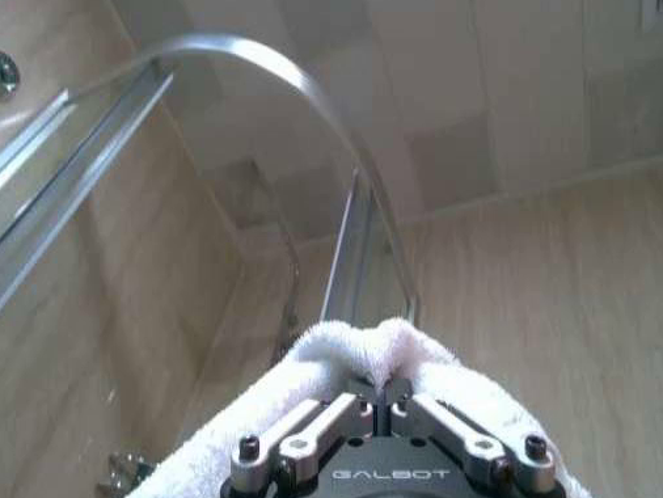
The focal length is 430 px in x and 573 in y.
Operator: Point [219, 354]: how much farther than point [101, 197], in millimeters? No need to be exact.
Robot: 258 mm.
